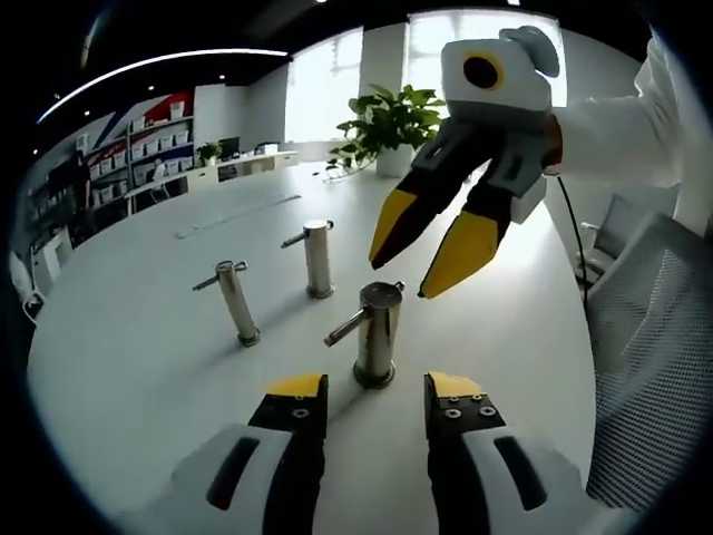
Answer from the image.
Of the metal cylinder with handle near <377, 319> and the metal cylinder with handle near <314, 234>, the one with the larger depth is the metal cylinder with handle near <314, 234>.
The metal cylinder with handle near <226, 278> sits 12.3 centimetres from the camera.
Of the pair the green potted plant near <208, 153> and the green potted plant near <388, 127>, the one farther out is the green potted plant near <208, 153>.
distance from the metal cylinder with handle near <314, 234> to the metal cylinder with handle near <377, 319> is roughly 9.8 centimetres
